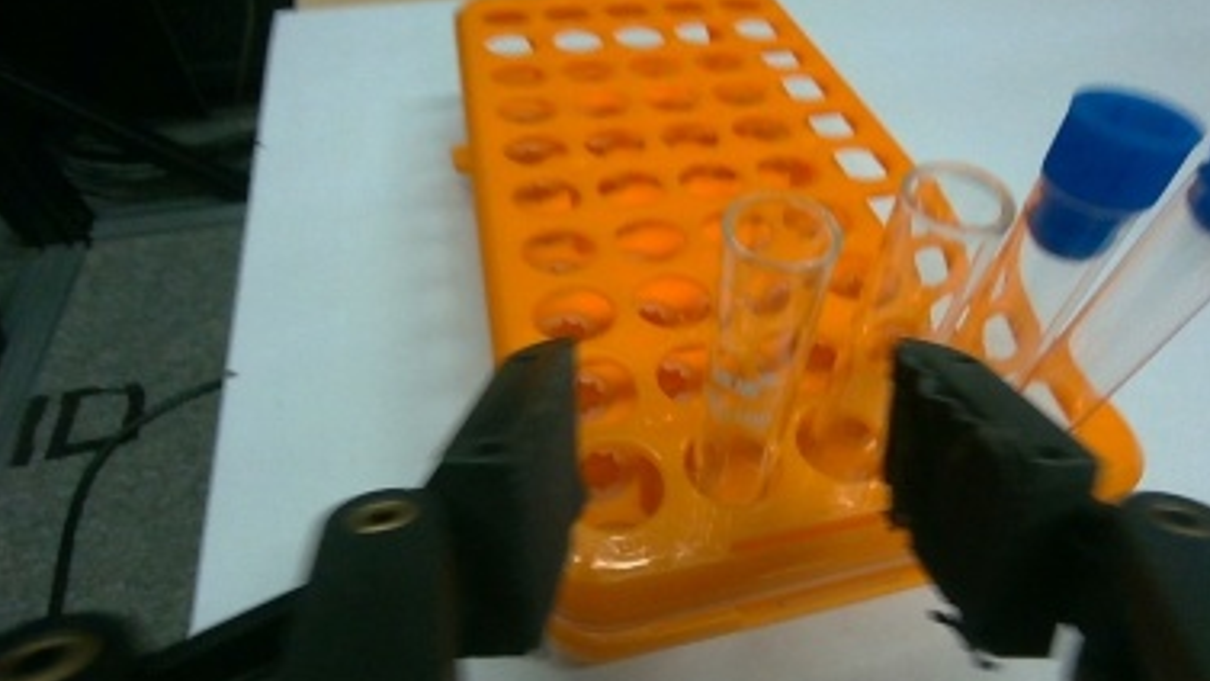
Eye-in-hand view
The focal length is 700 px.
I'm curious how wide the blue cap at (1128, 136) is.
1.5 cm
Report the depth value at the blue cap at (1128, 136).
8.7 cm
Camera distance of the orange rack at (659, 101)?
22.6 cm
